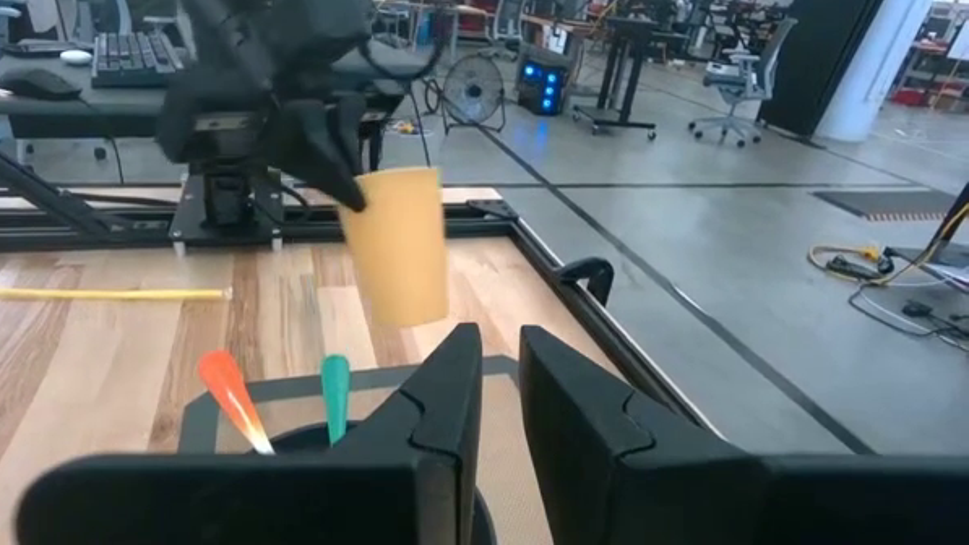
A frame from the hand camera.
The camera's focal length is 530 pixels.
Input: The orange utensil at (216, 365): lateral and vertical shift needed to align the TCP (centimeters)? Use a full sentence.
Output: Aligning the claw with the orange utensil at (216, 365) in the end effector's frame takes 14.3cm to the left and 10.6cm down.
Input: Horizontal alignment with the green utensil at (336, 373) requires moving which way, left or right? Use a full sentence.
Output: Measured against the claw, the green utensil at (336, 373) lies left.
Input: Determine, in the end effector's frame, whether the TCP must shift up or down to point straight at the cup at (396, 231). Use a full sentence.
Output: In the end effector's frame, pointing straight at the cup at (396, 231) requires the gripper to move down.
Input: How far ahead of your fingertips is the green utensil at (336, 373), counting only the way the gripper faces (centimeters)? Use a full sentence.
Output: The remaining forward travel before the fingers are even with the green utensil at (336, 373) is 17.2cm.
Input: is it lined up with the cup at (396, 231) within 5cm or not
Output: No.
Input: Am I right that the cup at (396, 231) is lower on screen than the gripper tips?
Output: No.
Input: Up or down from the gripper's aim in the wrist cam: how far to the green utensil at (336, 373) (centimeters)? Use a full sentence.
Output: In the gripper's frame, the green utensil at (336, 373) sits relative to its pointing line, up or down, at 12.0cm down.
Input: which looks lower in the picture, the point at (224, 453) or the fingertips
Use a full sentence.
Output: The point at (224, 453) is lower in the picture.
